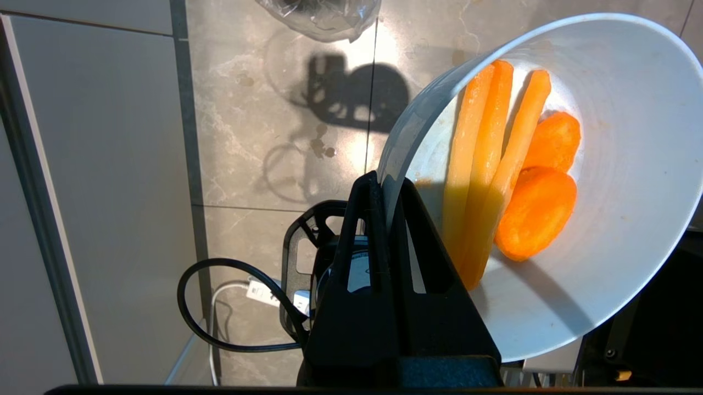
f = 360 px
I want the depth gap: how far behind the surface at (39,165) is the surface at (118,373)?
by 0.162 metres
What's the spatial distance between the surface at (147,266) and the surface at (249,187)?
I'd say 0.292 metres.
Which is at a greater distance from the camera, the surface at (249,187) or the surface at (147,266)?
Probably the surface at (249,187).
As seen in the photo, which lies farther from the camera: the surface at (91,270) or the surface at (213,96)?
I think the surface at (213,96).
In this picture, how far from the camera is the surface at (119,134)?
Close to 0.484 metres.
